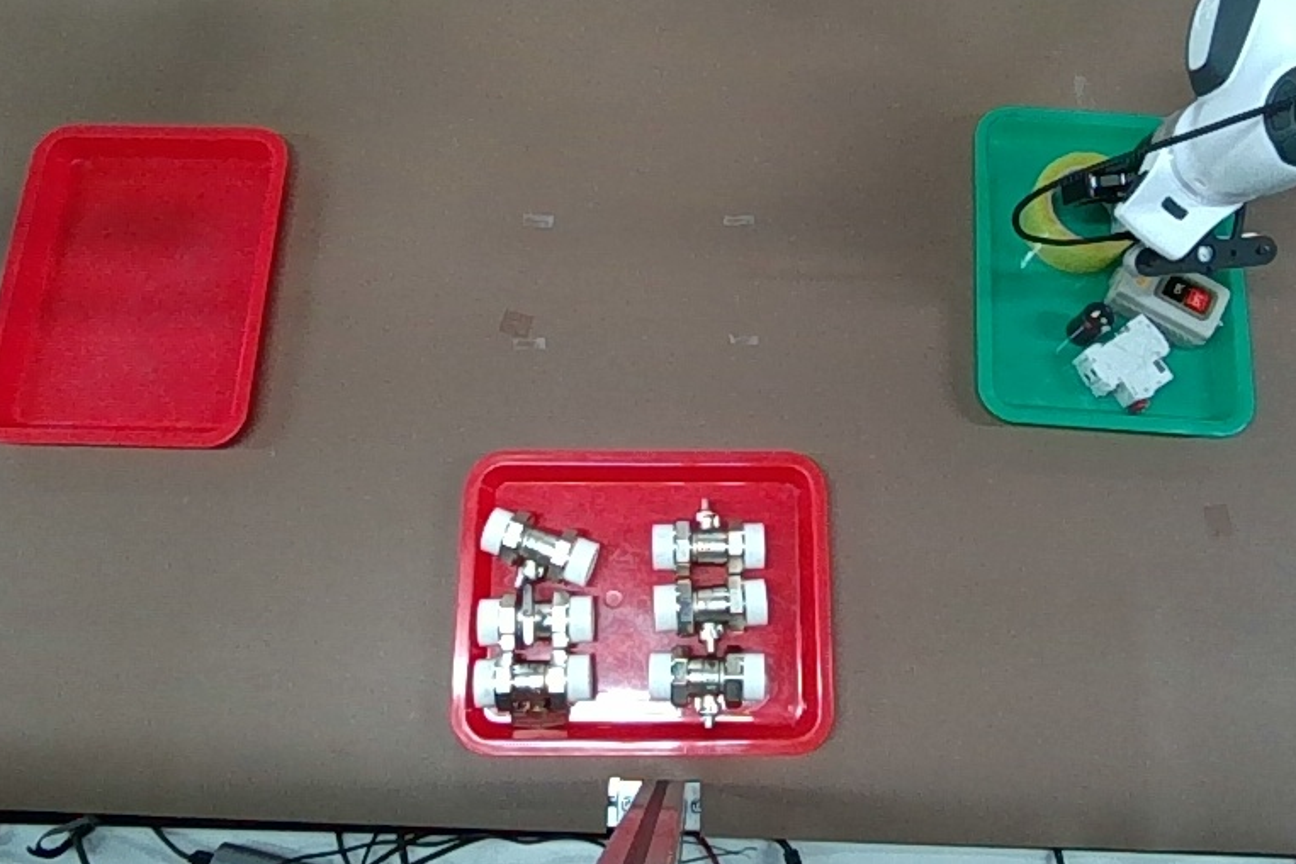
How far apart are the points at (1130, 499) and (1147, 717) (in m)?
0.19
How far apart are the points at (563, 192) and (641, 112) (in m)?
0.12
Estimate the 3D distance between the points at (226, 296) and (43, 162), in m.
0.25
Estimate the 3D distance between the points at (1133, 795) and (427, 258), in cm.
82.7
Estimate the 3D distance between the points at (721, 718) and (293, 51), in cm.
82.5
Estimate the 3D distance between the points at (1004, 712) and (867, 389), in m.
0.32
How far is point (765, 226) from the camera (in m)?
1.14
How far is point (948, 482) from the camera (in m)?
1.06
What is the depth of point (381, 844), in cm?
95.5
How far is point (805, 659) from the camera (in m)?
0.98
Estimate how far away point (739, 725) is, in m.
0.98
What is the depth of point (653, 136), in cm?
118.0
